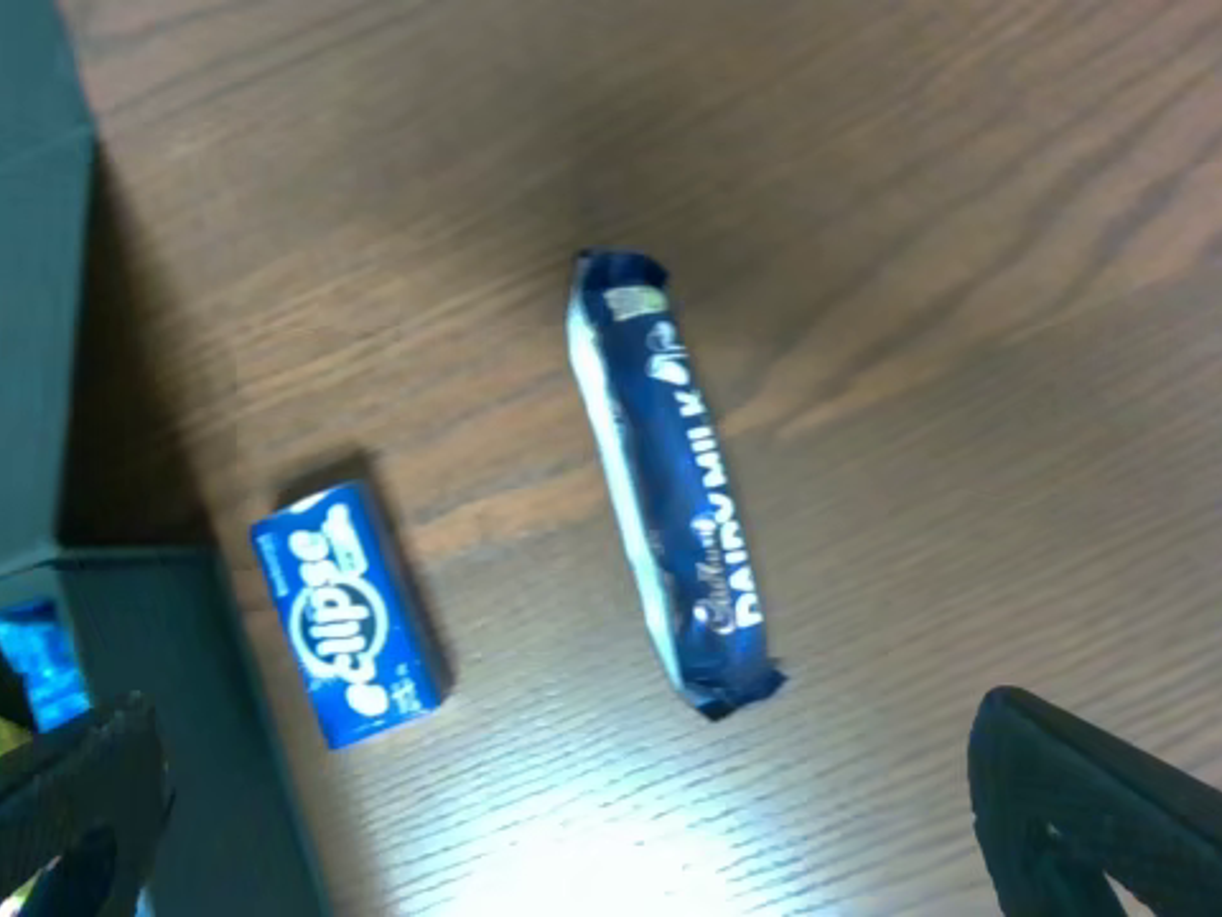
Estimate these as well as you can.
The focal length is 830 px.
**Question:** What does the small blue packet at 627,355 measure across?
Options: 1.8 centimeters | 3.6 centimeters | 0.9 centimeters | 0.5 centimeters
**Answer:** 3.6 centimeters

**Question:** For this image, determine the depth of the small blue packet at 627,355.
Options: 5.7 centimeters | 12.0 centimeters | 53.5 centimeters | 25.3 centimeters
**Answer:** 25.3 centimeters

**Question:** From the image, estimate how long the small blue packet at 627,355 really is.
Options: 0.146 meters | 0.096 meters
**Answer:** 0.146 meters

